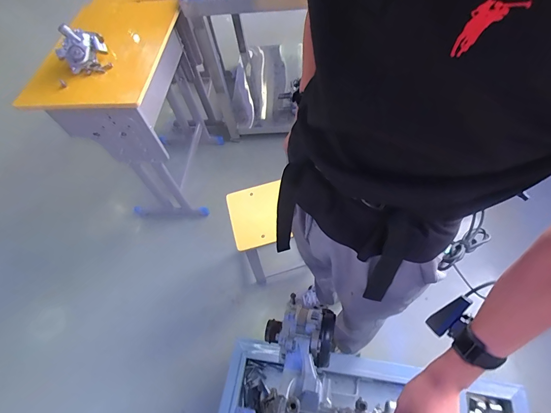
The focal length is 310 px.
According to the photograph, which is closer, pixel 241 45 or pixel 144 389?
pixel 144 389

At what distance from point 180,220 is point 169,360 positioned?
2.234 ft

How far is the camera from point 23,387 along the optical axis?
148.4 centimetres

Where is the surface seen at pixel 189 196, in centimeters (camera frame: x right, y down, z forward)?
(-41.4, -4.8, 153.7)

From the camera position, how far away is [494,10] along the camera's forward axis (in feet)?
0.553

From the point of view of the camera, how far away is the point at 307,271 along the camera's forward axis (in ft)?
4.486

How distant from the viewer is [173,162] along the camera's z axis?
1.777 metres

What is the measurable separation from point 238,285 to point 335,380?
23.04 inches

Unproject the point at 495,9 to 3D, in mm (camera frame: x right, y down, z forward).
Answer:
(123, -111, 168)

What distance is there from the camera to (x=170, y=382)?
60.75 inches

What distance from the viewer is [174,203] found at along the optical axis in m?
1.571

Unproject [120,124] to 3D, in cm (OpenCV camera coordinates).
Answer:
(-52.4, -28.1, 109.5)

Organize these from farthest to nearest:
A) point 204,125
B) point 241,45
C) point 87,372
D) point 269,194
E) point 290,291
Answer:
point 241,45, point 204,125, point 87,372, point 290,291, point 269,194

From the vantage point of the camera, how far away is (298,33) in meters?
2.292

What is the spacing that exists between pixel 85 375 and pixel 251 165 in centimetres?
127.3

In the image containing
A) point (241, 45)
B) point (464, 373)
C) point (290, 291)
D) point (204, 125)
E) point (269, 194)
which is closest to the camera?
point (464, 373)

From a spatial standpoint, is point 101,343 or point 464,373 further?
point 101,343

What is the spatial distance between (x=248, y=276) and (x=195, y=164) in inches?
24.70

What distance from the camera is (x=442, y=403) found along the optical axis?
16.05 inches

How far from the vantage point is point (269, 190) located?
1.145 meters

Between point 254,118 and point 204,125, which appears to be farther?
point 254,118

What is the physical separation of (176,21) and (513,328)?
4.425 feet

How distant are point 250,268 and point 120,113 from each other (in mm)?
773
